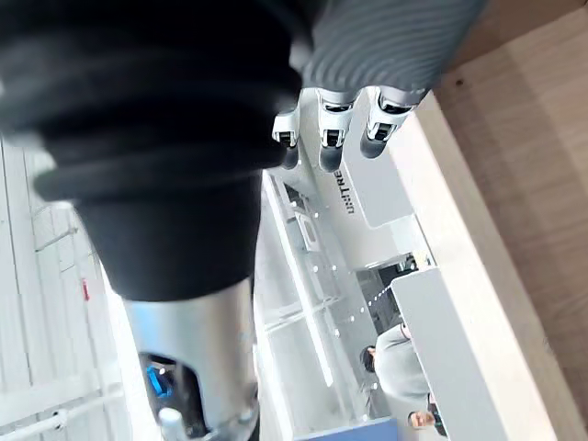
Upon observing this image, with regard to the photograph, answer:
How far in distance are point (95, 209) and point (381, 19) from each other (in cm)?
8.4

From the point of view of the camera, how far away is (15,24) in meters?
0.04

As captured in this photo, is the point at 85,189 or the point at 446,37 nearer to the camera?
the point at 85,189

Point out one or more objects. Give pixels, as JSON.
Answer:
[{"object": "person", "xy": [403, 367]}]

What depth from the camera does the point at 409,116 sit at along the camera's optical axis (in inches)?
9.20

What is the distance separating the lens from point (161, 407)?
0.07m

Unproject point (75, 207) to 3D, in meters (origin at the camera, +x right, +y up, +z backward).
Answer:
(-0.045, 0.005, -0.060)

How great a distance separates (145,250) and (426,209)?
22.9cm

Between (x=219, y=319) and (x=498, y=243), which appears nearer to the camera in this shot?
(x=219, y=319)

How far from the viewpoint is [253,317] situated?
0.08m

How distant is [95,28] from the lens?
38 mm

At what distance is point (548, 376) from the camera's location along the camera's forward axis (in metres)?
0.19

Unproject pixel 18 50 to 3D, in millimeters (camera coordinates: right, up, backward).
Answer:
(-38, 26, -39)

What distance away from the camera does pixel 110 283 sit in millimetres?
72

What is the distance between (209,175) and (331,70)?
6.8 cm

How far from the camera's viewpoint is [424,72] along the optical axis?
0.319ft

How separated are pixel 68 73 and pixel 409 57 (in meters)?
0.10

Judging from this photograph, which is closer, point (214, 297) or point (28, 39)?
point (28, 39)
